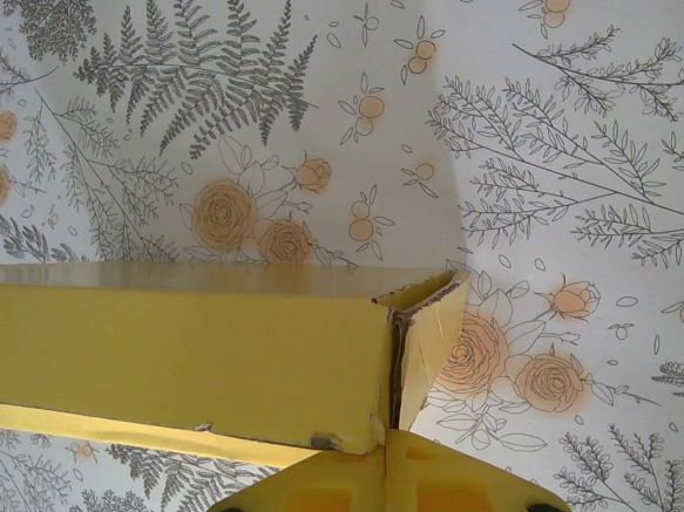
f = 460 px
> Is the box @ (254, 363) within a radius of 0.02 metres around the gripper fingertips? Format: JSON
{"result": false}
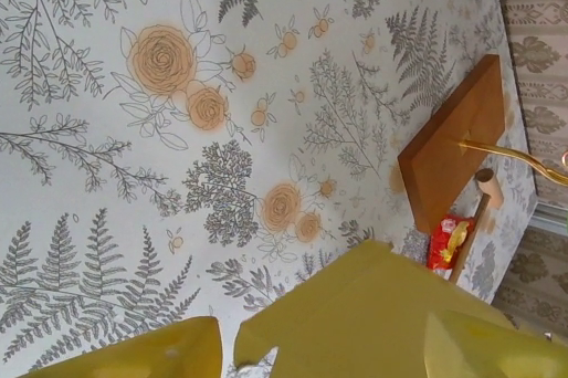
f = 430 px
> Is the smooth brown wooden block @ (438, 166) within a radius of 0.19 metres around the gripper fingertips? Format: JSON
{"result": false}
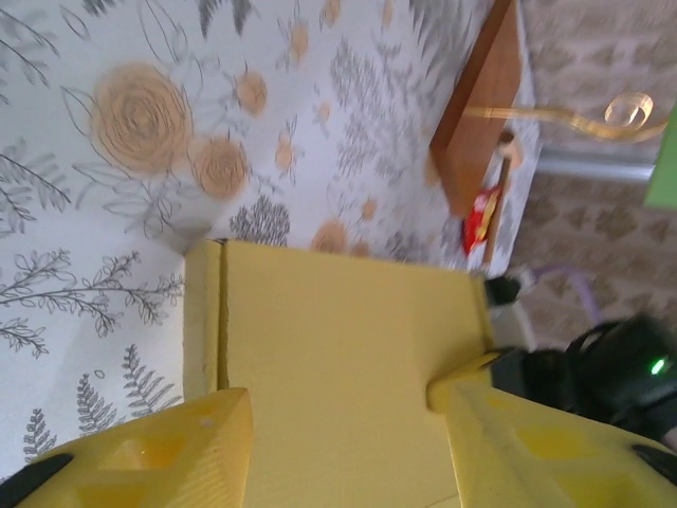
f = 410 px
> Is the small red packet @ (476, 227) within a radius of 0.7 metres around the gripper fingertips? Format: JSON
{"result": true}
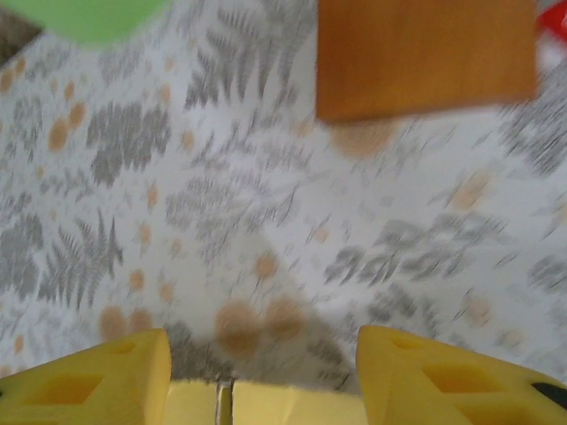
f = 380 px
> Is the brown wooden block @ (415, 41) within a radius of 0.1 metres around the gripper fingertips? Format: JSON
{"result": false}
